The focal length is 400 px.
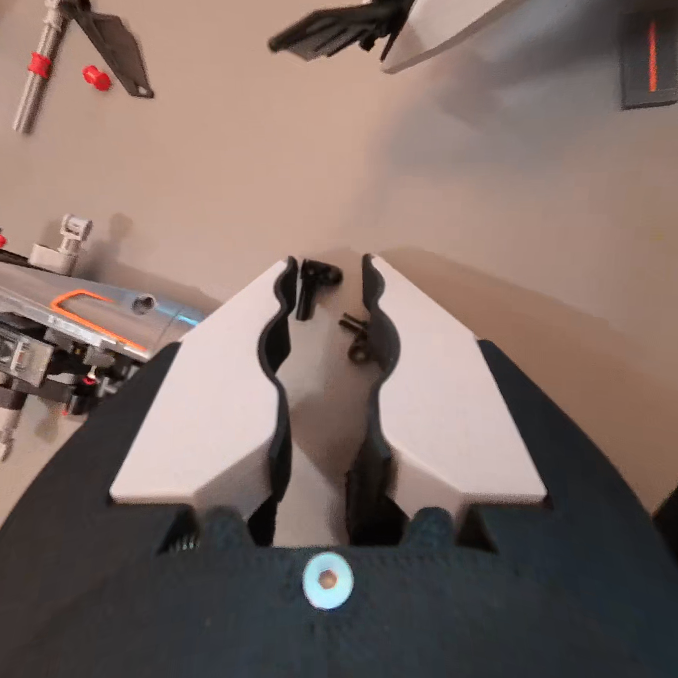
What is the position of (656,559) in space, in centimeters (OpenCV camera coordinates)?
(4.3, 3.0, 5.9)

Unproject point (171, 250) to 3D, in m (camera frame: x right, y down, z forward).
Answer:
(-0.071, -0.038, 0.164)

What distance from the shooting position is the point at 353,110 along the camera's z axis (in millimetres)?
148

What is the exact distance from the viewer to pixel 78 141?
0.545ft

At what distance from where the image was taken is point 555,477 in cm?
6.8

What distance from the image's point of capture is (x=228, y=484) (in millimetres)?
68

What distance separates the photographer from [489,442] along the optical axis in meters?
0.07

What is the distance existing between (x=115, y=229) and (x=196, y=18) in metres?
0.10

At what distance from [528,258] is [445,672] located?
0.13 m

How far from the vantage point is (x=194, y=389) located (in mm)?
81

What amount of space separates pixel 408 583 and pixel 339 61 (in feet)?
0.55

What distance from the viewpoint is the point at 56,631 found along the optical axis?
0.05 meters

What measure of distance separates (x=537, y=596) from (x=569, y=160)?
141mm

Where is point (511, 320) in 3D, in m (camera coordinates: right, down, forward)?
(0.062, -0.008, 0.146)

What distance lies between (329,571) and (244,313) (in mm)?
65

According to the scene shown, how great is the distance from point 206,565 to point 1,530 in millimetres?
33

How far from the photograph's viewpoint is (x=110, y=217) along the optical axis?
166 mm

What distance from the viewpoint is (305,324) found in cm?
15.8
